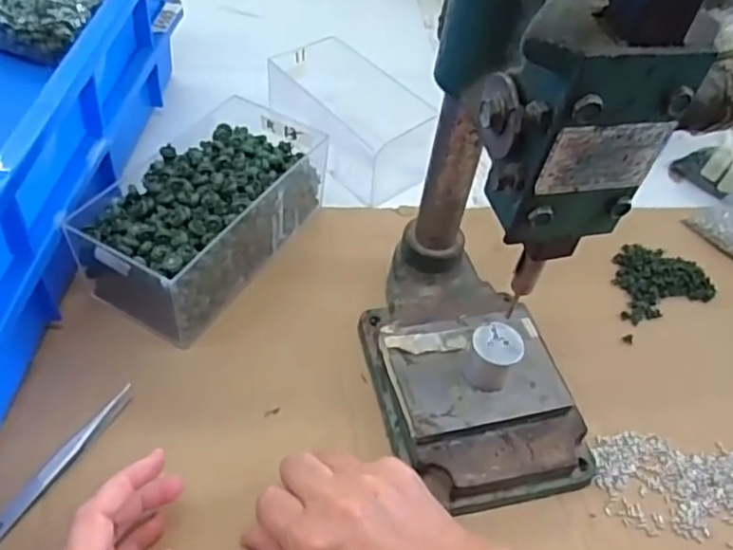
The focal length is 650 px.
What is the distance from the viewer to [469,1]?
0.310m

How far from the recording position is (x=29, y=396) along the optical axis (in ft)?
1.297

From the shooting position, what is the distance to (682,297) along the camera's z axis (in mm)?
499

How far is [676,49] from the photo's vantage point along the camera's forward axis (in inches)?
8.77

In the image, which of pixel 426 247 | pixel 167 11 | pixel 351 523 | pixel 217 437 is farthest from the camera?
pixel 167 11

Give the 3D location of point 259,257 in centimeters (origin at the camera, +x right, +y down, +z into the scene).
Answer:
(-7.8, -1.3, 47.3)

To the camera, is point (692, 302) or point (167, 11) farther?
point (167, 11)

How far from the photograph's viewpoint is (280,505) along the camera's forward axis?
32.4 cm

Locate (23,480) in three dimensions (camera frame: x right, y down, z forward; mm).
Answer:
(-190, 114, 358)

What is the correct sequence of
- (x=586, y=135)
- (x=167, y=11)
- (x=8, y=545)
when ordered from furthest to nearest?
(x=167, y=11) → (x=8, y=545) → (x=586, y=135)

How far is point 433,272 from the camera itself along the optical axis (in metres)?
0.446

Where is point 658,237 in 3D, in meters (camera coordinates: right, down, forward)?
(0.243, -0.031, 0.539)

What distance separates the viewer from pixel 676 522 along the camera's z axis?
14.95 inches

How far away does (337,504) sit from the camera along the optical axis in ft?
1.021

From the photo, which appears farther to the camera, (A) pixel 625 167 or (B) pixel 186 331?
(B) pixel 186 331

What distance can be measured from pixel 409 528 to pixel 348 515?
0.032 metres

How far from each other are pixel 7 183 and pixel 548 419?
0.327m

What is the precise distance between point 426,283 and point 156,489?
0.710 ft

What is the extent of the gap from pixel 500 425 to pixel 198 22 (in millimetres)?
546

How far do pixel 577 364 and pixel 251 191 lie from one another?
0.834 ft

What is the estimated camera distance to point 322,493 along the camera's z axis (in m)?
0.318

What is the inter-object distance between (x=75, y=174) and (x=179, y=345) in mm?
132

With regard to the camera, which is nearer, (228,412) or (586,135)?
(586,135)
